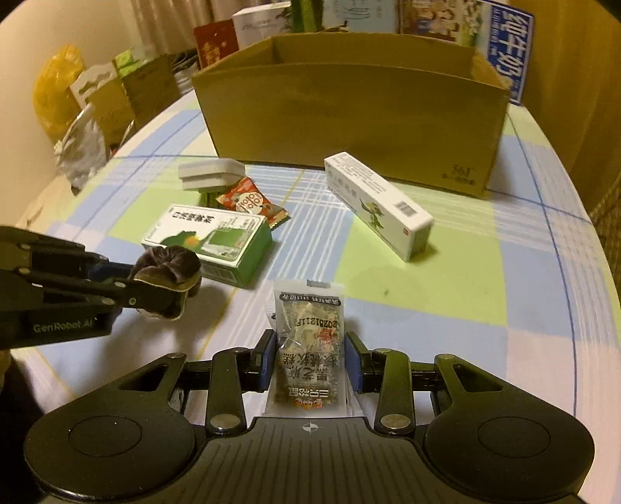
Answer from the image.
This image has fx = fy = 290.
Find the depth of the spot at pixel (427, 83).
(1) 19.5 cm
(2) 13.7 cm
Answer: (1)
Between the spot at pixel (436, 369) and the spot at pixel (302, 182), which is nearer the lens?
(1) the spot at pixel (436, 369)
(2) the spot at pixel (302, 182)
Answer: (1)
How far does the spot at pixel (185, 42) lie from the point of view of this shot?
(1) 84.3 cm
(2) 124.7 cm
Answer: (2)
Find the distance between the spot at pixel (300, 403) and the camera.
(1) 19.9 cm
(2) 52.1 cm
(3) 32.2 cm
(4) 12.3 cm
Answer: (4)
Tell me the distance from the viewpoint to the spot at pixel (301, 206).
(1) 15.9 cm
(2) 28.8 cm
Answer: (2)
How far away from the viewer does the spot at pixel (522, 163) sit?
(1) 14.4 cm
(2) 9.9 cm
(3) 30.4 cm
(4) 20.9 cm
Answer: (3)
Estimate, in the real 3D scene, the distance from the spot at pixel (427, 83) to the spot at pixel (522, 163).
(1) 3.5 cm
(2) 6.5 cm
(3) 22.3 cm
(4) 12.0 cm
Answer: (3)
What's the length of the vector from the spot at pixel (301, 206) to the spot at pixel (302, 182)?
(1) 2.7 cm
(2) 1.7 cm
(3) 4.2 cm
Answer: (3)
